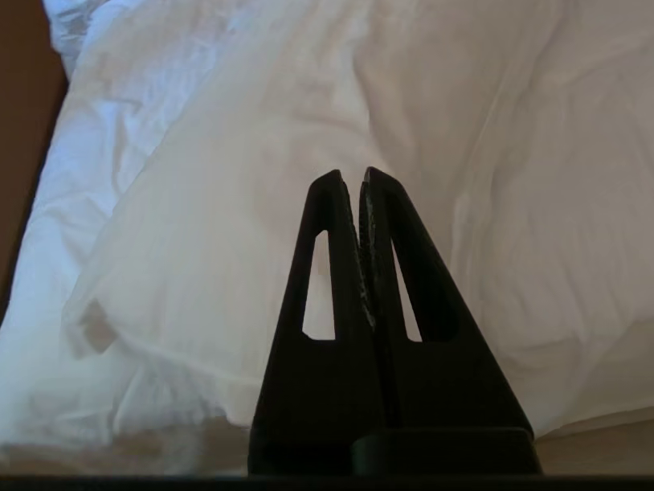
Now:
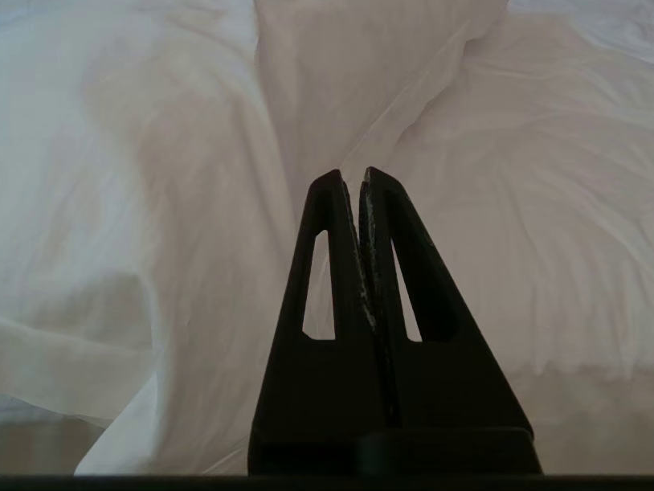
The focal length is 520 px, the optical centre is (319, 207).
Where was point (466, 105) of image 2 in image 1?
[579, 35]
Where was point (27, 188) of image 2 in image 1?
[245, 293]
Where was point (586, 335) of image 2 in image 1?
out of view
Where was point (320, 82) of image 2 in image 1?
[428, 118]
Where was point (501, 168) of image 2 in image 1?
[626, 105]
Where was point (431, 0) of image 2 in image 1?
out of view
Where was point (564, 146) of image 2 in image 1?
out of view
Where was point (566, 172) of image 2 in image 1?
out of view
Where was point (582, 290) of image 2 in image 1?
out of view
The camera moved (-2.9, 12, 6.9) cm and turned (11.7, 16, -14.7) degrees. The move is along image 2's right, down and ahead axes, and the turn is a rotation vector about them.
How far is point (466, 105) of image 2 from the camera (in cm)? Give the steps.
Same point in image 1: (579, 35)
Lens distortion: small
Without the rotation = (579, 35) rotated by (-11.7, -16, 14.7) degrees = (429, 201)
Parallax in y = 201 - 105 = 96 px
Pixels from centre = 201 - 207 = -6 px
Depth = (focal length * move down - pixels from centre * move ahead) / parallax = (520 * 12 - (-6) * 6.9) / 96 = (6240 - (-41.4)) / 96 = 6281.4 / 96 = 65.4 cm
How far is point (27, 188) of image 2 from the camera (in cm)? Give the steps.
Same point in image 1: (245, 293)
Lens distortion: small
Without the rotation = (245, 293) rotated by (-11.7, -16, 14.7) degrees = (40, 375)
Parallax in y = 375 - 188 = 187 px
Pixels from centre = 375 - 207 = 168 px
Depth = (focal length * move down - pixels from centre * move ahead) / parallax = (520 * 12 - 168 * 6.9) / 187 = (6240 - 1159.2) / 187 = 5080.8 / 187 = 27.2 cm
